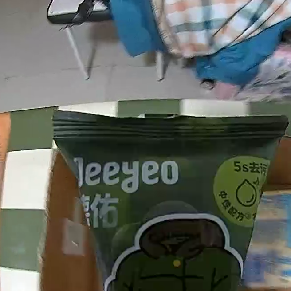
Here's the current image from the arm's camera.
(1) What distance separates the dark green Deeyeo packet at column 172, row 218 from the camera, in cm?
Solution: 6.7 cm.
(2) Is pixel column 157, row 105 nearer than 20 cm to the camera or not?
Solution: No.
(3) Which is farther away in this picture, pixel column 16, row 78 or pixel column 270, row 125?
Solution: Pixel column 16, row 78.
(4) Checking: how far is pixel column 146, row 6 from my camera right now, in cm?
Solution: 71.5 cm.
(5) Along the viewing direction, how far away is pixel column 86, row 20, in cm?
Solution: 82.5 cm.
